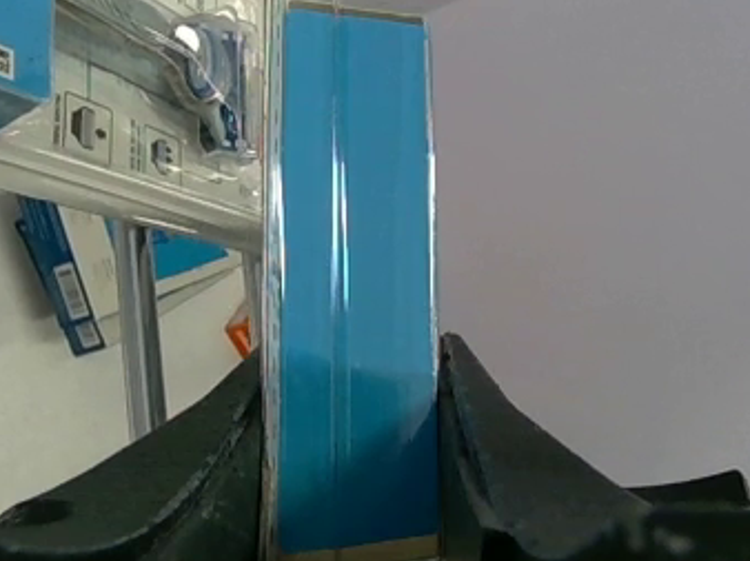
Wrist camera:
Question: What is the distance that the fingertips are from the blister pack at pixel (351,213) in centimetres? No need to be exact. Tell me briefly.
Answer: Around 4 centimeters to the blister pack.

